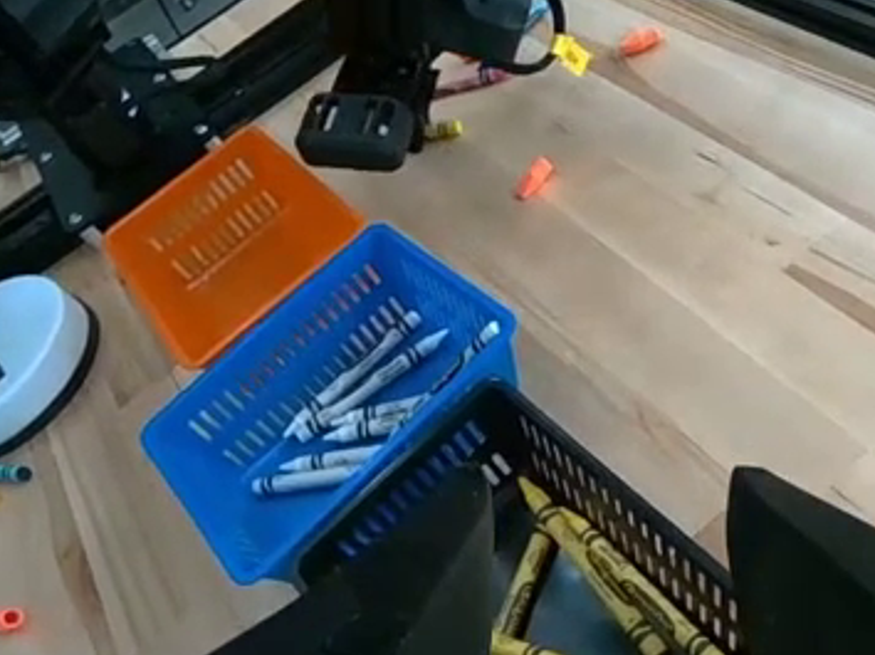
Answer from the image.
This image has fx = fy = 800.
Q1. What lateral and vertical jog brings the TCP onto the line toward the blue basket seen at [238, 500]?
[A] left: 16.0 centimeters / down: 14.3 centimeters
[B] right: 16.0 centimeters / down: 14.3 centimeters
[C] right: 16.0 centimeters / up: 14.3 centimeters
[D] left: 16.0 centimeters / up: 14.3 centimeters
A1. [A]

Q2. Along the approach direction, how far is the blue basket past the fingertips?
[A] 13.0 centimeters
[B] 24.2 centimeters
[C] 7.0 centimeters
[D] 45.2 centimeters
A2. [B]

